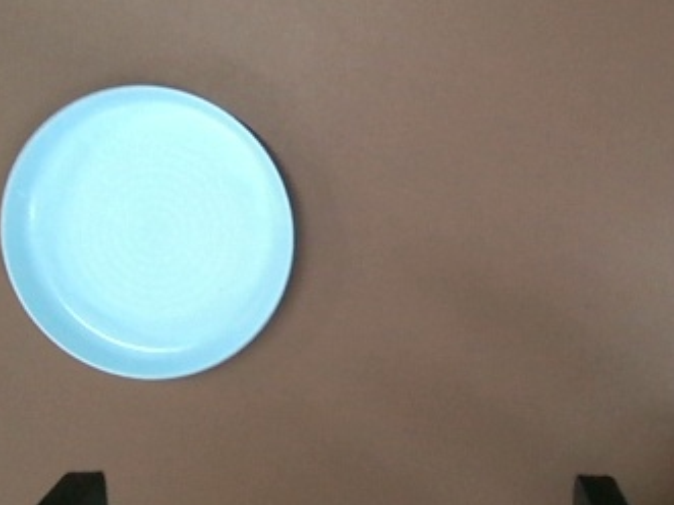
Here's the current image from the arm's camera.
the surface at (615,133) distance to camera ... 48.9 cm
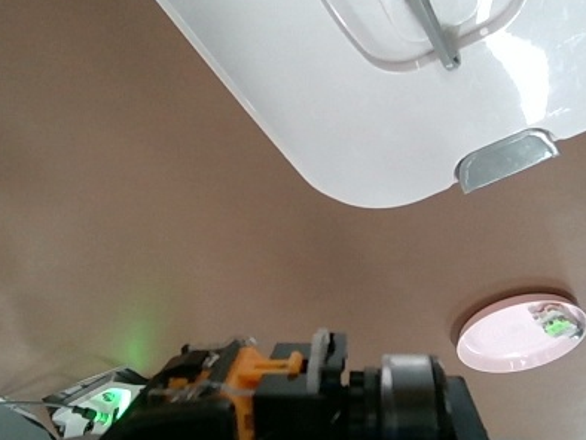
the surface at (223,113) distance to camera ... 51.0 cm
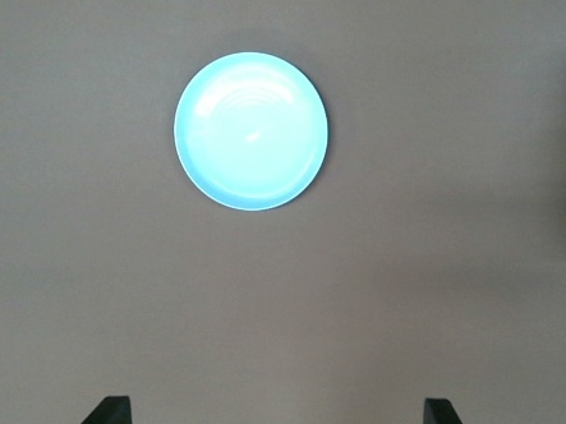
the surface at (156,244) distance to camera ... 65.6 cm
